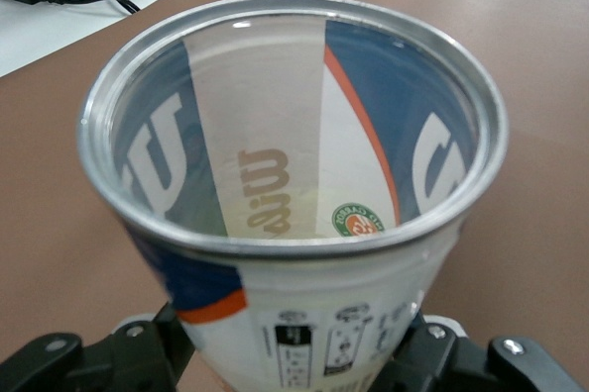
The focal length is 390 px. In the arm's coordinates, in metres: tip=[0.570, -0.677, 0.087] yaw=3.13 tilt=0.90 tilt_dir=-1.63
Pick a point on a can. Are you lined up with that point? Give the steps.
Can: at (298, 213)
Going straight down, the gripper lands at: (295, 372)
Offset right in the picture ≈ 0.000 m
Offset up in the picture ≈ 0.036 m
Picture right, in the arm's axes = (cos(yaw), sin(yaw)) = (cos(3.13), sin(3.13)) = (-1.000, 0.012)
Picture up, in the arm's axes = (-sin(yaw), cos(yaw)) = (-0.012, -1.000)
Move = offset right × picture right + offset up × picture up = 0.000 × (-1.000, 0.012) + 0.036 × (-0.012, -1.000) = (0.000, -0.036) m
Goal = tip + move = (0.570, -0.677) + (0.000, -0.036) = (0.570, -0.713) m
Length of the move = √(0.000² + (-0.036)²) = 0.036 m
Lined up (within 0.02 m)? 0.036 ≥ 0.02, so no
